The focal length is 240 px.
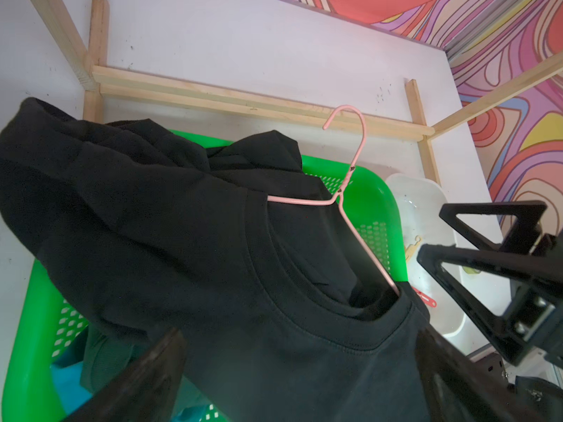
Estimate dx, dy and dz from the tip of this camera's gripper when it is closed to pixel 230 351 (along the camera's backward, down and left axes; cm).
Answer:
(-8.0, 4.7, 4.3)

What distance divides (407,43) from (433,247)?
652 millimetres

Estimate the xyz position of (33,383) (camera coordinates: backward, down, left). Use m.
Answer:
(-0.180, 0.114, 0.174)

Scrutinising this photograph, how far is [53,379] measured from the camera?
0.188 metres

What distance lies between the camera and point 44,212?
177 mm

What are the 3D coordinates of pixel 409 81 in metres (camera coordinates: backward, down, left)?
(-0.543, -0.292, -0.309)

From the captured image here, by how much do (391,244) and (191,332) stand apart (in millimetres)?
264

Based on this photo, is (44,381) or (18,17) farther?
(18,17)

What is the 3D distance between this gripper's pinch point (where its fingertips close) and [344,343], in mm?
103

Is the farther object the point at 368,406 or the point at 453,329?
the point at 453,329

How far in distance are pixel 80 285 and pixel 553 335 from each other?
0.973 ft

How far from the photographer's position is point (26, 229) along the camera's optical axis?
17.6 centimetres

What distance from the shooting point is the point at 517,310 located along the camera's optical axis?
0.471 feet

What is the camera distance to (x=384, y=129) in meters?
0.461

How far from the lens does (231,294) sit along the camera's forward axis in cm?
18.3

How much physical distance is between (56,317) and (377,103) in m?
0.578

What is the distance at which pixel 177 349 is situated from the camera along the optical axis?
0.095m

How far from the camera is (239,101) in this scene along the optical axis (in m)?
0.346

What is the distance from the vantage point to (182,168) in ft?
0.651

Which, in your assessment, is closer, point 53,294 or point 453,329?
point 53,294

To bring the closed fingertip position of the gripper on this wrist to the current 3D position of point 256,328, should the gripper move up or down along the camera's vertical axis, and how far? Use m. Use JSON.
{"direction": "down", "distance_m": 0.034}

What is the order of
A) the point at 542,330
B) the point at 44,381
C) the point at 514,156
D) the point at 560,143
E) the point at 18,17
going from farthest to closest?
the point at 514,156 > the point at 560,143 > the point at 18,17 > the point at 44,381 > the point at 542,330

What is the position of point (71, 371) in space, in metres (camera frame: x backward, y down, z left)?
(-0.188, 0.111, 0.155)

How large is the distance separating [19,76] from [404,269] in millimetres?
522

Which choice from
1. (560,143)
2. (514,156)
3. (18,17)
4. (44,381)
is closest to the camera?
(44,381)

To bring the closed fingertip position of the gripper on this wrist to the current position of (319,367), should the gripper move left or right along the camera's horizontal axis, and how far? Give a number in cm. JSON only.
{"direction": "right", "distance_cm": 2.2}

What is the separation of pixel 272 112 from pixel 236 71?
97mm
